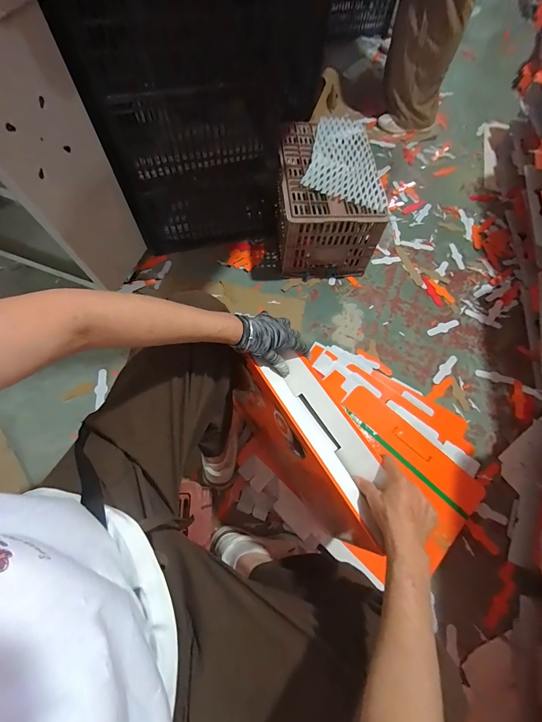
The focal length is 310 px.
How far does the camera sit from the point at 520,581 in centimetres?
70.4

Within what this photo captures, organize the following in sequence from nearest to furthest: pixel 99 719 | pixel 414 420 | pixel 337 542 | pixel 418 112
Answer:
pixel 99 719
pixel 337 542
pixel 414 420
pixel 418 112

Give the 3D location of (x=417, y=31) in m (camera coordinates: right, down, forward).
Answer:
(0.507, -1.143, 1.060)

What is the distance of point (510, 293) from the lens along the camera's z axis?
1.039 metres

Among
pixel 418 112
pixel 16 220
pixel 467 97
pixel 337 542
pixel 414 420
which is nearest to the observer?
pixel 337 542

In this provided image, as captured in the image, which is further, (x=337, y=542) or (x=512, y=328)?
(x=512, y=328)

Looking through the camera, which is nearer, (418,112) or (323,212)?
(323,212)

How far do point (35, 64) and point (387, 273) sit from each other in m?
0.985

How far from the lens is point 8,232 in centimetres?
96.9

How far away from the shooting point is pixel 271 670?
0.361m

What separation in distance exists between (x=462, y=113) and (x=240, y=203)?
123.1 centimetres

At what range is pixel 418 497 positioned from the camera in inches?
16.61

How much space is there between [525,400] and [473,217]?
0.717 meters

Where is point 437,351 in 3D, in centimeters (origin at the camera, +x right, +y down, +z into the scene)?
(52.3, -3.1, 96.2)

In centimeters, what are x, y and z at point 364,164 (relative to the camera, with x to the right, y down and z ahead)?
(28.0, -59.2, 92.1)

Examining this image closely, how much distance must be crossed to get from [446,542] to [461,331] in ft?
2.041

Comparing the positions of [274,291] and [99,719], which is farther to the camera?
[274,291]

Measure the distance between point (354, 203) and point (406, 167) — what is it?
2.066 ft

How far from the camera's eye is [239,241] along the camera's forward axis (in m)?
1.090

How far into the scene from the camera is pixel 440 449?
78.5 cm

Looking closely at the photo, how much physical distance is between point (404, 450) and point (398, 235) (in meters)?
0.792

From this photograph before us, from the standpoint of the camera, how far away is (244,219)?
3.433ft

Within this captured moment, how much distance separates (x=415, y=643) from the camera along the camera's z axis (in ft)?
0.906
